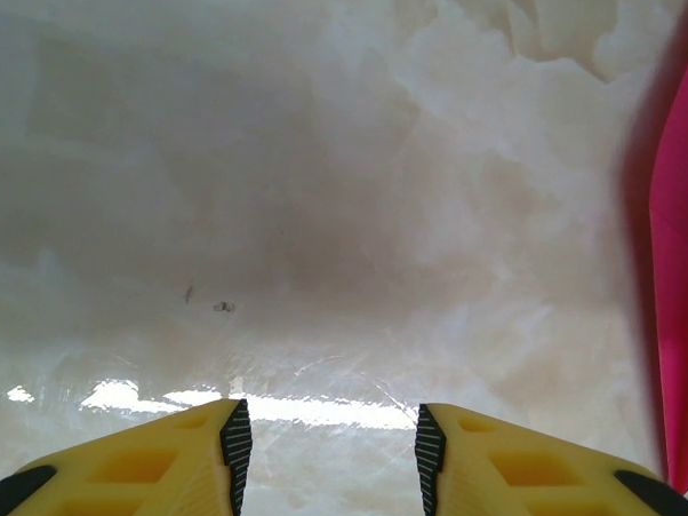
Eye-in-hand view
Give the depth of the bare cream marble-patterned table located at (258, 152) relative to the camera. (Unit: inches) about 4.6in
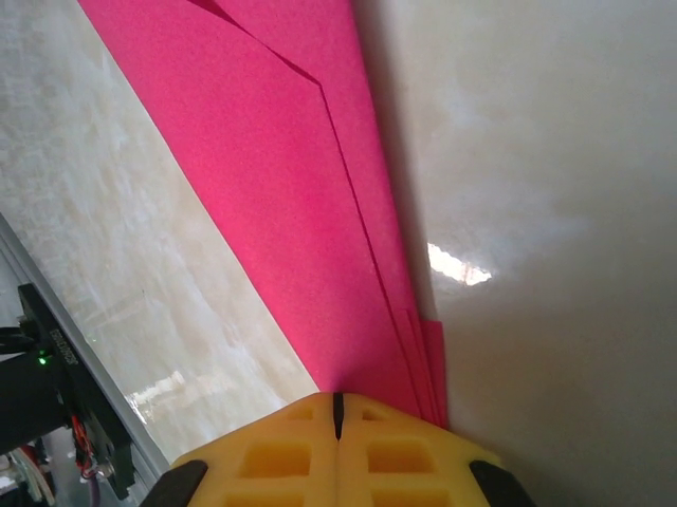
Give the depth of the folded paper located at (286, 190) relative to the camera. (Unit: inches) about 3.3in
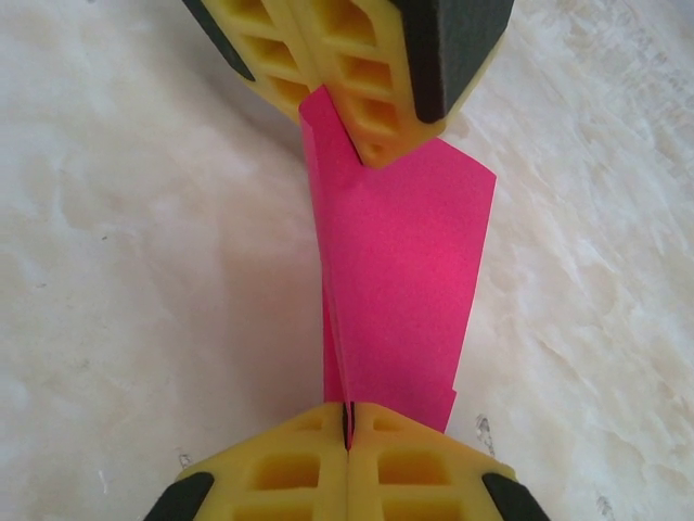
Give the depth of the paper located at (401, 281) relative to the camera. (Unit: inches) about 5.3in
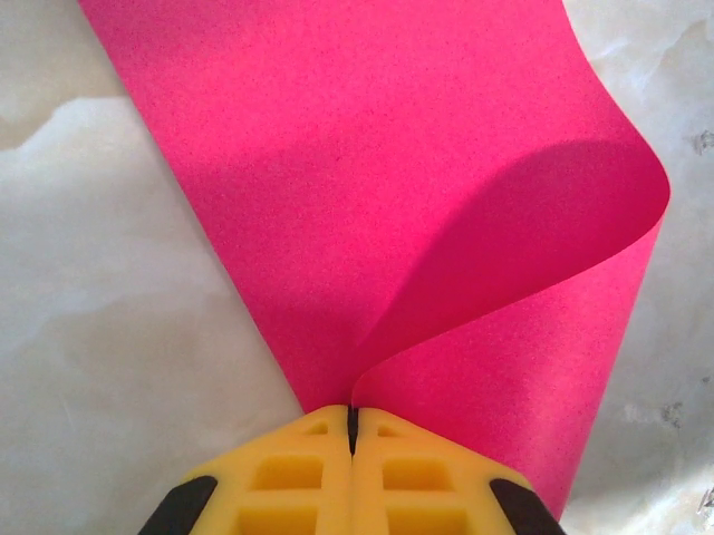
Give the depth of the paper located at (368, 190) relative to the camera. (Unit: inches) about 3.6in
